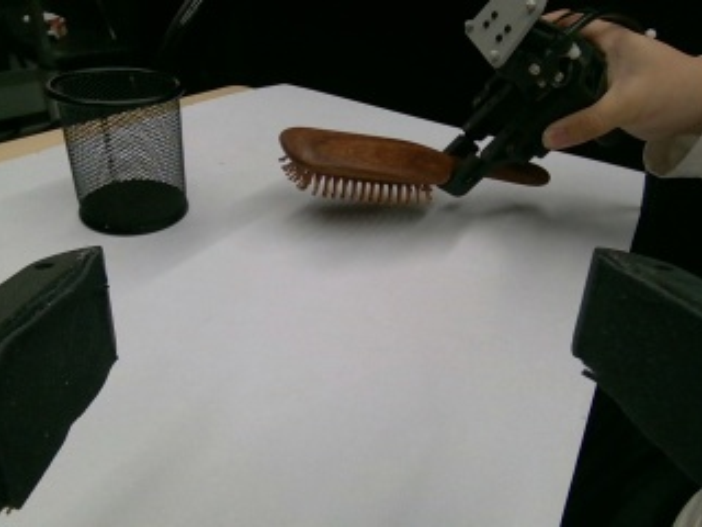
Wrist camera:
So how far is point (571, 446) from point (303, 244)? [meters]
around 0.213 meters
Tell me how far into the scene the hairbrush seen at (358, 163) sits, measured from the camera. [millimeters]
around 367 millimeters
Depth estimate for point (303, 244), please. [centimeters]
around 35.9 centimeters
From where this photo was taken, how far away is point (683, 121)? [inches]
around 14.1 inches
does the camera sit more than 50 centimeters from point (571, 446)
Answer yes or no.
no
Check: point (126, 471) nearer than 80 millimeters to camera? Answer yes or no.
no
